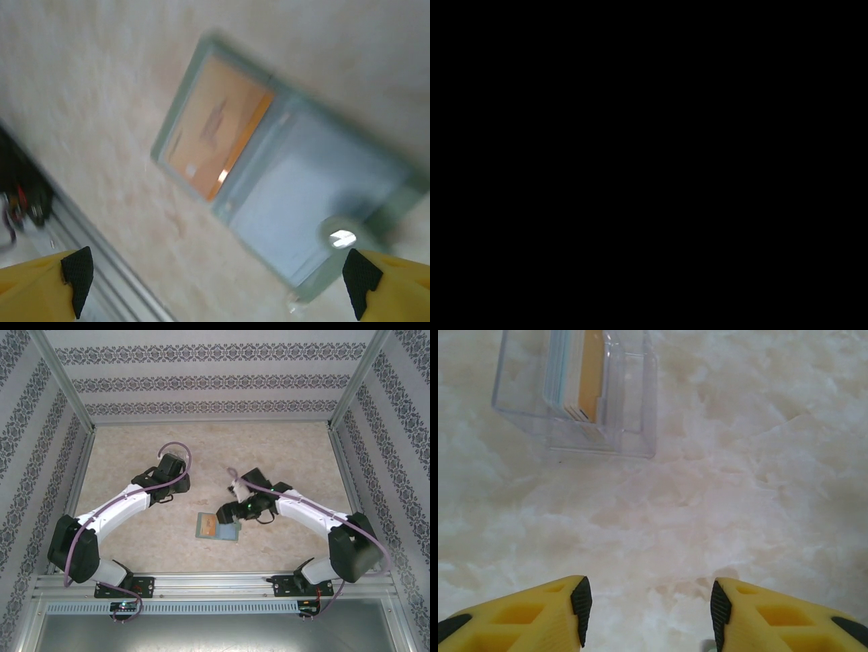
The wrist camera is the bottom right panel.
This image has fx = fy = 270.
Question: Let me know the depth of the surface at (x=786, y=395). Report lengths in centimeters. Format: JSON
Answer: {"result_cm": 28.3}

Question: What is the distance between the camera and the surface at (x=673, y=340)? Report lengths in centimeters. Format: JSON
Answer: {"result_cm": 27.3}

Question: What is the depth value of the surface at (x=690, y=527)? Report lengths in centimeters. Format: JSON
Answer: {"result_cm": 23.6}

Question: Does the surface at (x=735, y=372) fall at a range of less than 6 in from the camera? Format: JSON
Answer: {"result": false}

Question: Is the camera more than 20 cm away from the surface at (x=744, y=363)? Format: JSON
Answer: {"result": true}

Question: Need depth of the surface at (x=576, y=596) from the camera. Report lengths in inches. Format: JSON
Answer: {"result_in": 3.1}

